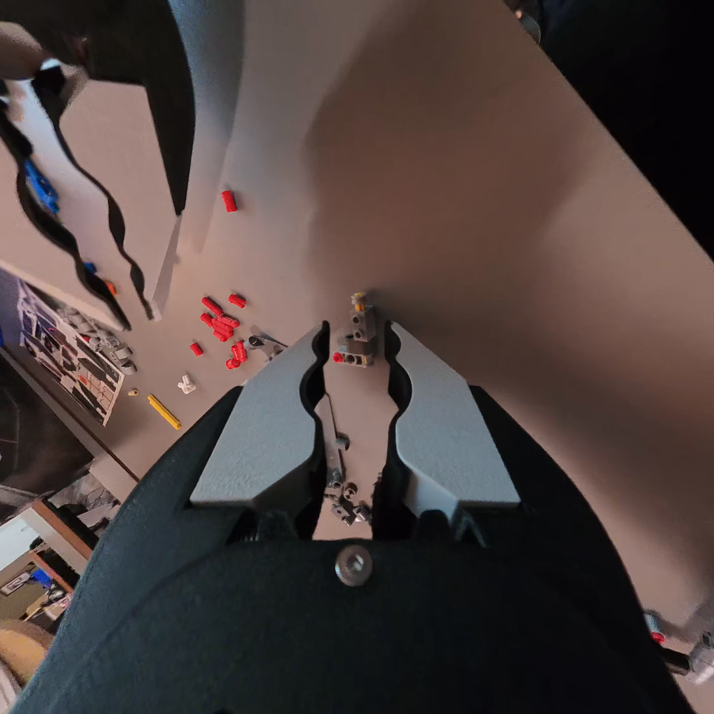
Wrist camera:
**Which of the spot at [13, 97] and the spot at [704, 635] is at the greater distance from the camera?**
The spot at [13, 97]

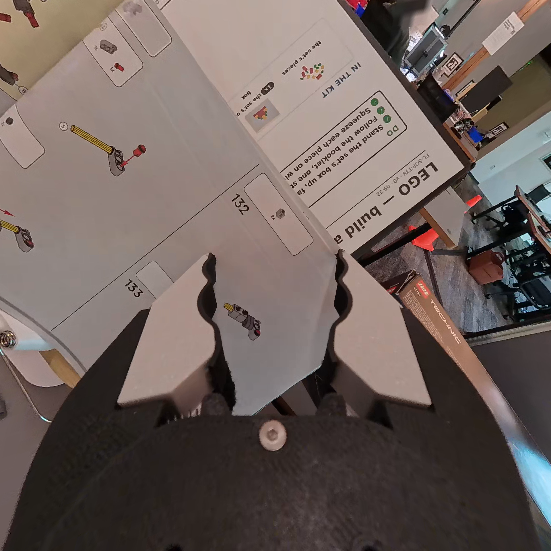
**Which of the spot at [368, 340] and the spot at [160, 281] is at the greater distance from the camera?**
The spot at [160, 281]

